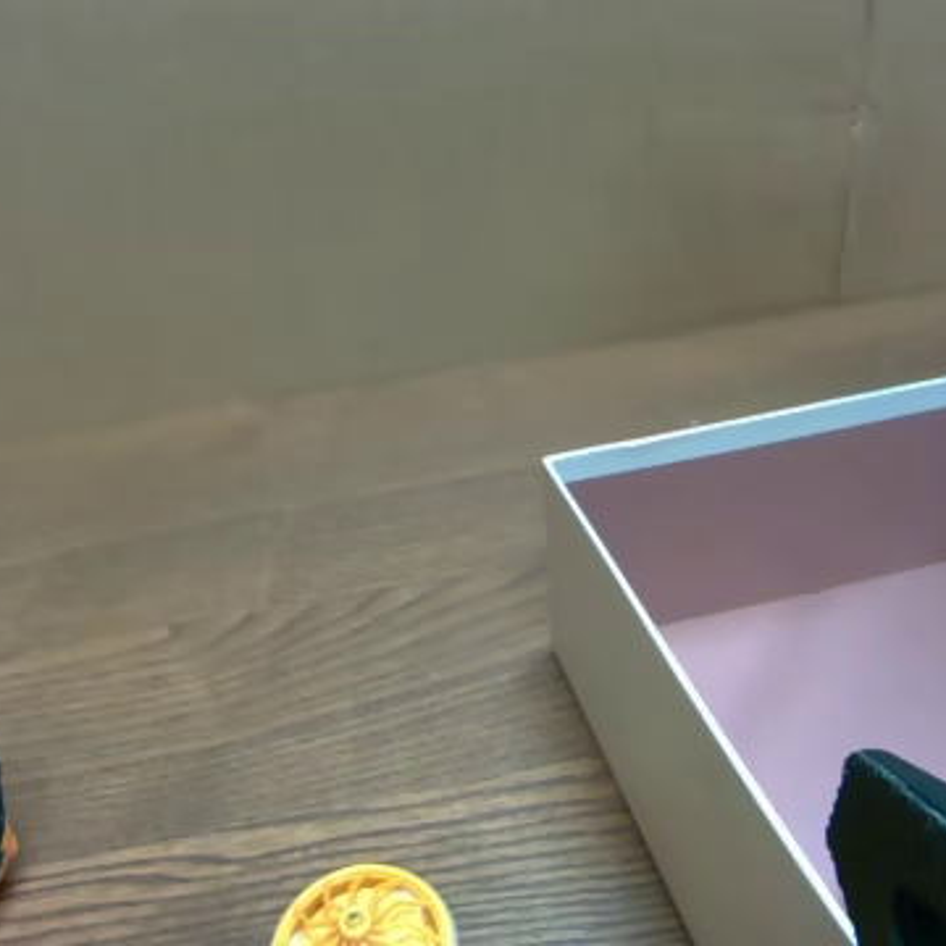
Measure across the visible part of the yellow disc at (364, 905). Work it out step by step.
Actual size: about 4.3 cm
Endpoints: (292, 905), (445, 905)
Size in the image = 445 - 292 = 153 px
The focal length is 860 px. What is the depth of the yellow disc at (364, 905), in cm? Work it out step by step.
Distance = focal length * actual size / size in the image = 860 * 4.3 / 153 = 24.2 cm
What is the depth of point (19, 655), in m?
0.393
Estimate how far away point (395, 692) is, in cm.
34.4
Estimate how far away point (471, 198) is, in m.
0.559
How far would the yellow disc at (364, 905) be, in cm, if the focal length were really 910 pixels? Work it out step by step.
Distance = focal length * actual size / size in the image = 910 * 4.3 / 153 = 25.6 cm
